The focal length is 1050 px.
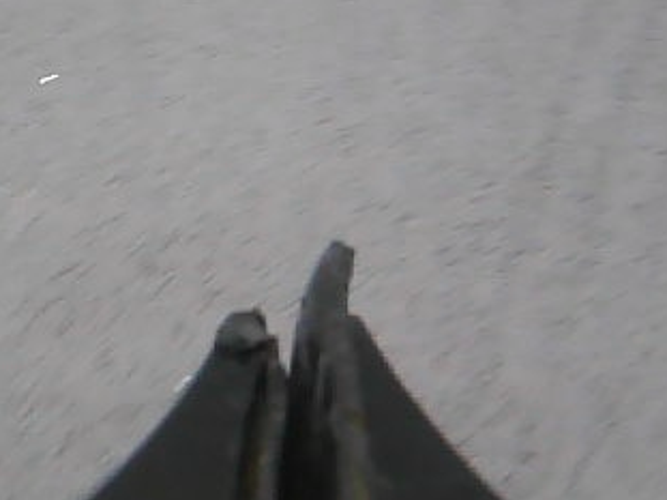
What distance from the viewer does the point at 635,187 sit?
1.439 ft

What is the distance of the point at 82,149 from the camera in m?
0.452

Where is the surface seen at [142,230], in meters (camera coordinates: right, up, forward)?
(-0.074, 0.007, 0.405)

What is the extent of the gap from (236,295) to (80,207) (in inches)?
3.33

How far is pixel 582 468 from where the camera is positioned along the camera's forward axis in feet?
1.047

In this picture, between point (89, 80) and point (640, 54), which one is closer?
point (89, 80)

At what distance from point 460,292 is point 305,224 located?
0.069 meters

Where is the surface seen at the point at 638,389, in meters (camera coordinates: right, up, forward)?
(0.097, -0.044, 0.346)

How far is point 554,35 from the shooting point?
0.552 meters

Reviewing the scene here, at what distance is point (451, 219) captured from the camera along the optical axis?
1.369 ft

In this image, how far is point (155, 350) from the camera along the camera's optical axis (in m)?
0.353

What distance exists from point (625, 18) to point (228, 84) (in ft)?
0.742

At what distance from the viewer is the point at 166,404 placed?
1.093 feet

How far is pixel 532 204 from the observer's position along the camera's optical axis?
1.400 ft

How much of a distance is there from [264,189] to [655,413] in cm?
17.4

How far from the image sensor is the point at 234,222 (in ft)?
1.352

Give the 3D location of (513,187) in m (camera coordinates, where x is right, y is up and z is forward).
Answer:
(0.074, 0.026, 0.436)

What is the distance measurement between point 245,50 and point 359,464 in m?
0.464

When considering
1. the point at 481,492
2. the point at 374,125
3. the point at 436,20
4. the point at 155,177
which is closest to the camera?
the point at 481,492

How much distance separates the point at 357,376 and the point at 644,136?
401 mm

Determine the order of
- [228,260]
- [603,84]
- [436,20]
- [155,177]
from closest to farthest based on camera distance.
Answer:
[228,260] → [155,177] → [603,84] → [436,20]

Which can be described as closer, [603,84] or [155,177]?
[155,177]

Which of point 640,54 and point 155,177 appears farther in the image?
point 640,54
